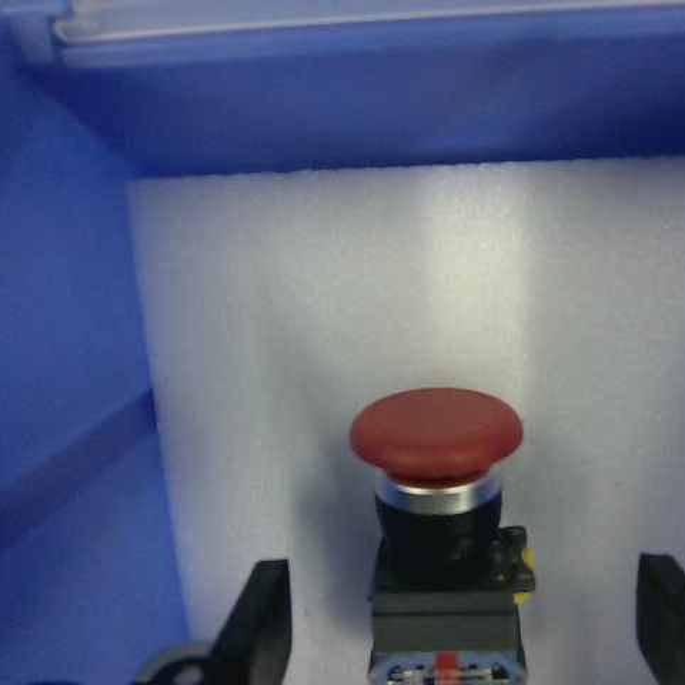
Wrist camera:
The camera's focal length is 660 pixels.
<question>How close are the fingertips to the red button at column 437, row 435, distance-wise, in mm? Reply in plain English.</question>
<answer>The gap from the gripper tips to the red button at column 437, row 435 is around 40 mm.</answer>
